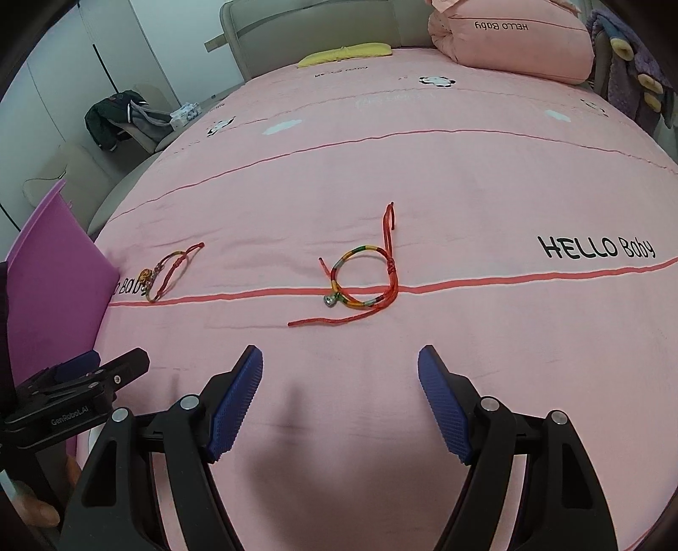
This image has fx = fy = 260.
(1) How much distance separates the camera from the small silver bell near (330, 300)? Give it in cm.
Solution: about 18.3 cm
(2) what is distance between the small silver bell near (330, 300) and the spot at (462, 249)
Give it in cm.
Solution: about 10.8 cm
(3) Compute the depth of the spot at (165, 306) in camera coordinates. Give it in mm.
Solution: about 221 mm
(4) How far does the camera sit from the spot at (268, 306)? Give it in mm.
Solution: about 192 mm
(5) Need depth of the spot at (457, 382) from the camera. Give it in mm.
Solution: about 84 mm
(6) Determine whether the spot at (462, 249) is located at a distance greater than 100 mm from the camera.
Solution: yes
